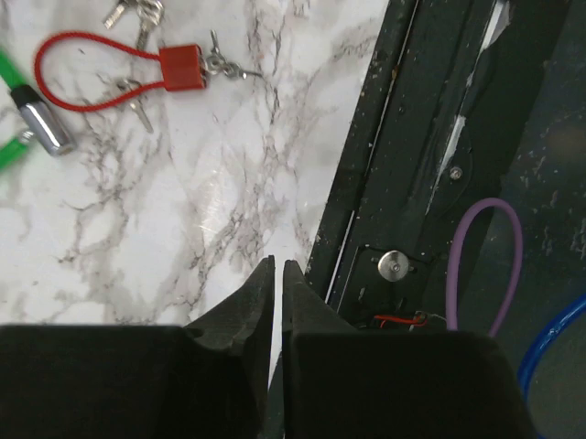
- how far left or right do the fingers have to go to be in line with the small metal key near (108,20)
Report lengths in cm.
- 15cm left.
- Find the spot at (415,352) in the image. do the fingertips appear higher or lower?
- Higher.
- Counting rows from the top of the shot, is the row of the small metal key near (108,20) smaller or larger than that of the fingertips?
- Smaller.
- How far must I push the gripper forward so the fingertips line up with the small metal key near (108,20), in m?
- 0.23m.
